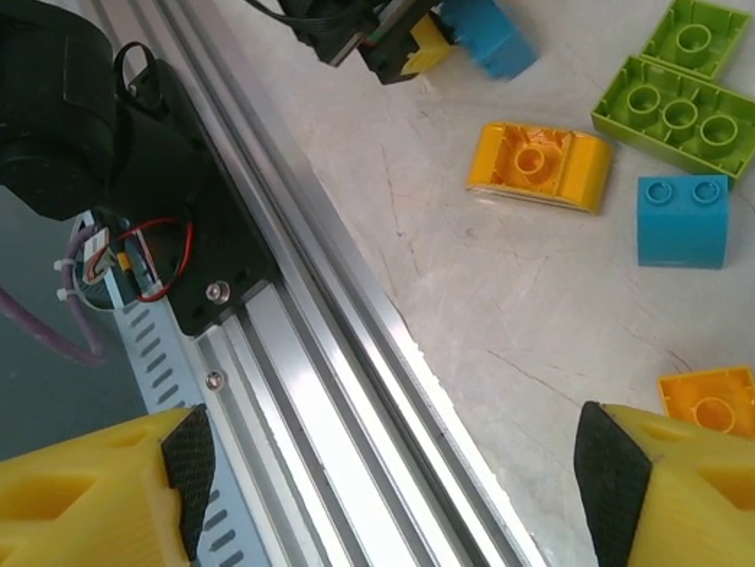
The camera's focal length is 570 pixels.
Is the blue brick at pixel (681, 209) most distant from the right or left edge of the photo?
left
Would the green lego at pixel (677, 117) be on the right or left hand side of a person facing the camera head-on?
left
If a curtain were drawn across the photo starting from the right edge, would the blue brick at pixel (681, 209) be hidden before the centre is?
yes
